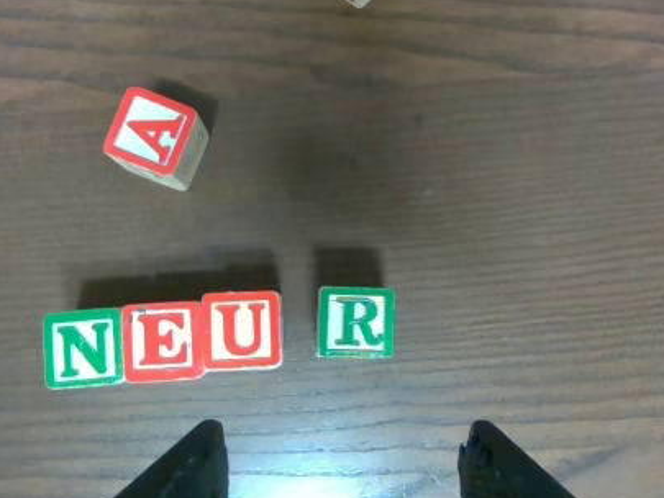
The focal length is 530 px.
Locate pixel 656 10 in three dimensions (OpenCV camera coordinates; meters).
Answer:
(0.163, -0.119, 0.265)

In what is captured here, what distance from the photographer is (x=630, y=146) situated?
10.09 inches

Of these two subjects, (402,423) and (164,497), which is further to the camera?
(402,423)

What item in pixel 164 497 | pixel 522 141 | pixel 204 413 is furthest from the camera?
pixel 522 141

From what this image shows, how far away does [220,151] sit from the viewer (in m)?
0.245

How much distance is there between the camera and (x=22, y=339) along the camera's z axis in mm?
232

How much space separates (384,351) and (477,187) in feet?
0.305

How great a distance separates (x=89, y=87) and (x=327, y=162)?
113 millimetres

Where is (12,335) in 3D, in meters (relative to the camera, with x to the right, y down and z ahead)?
(-0.140, 0.038, 0.232)

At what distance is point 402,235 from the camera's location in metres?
0.246

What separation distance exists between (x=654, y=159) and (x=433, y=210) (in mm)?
113

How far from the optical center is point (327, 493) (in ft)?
0.762

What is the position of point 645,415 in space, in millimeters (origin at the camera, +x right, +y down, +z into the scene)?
(147, 78, 243)

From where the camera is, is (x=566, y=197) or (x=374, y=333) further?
(x=566, y=197)

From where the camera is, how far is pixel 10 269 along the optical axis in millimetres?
235

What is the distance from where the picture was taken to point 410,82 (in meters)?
0.254

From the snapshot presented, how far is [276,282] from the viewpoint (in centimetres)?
24.1

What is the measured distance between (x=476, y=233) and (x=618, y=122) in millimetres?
91

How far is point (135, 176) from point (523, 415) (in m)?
0.208

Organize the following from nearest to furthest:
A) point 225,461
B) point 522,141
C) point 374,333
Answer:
point 225,461 < point 374,333 < point 522,141

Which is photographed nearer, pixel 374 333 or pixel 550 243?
pixel 374 333

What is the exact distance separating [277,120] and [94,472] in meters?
0.176

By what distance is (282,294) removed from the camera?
0.788ft
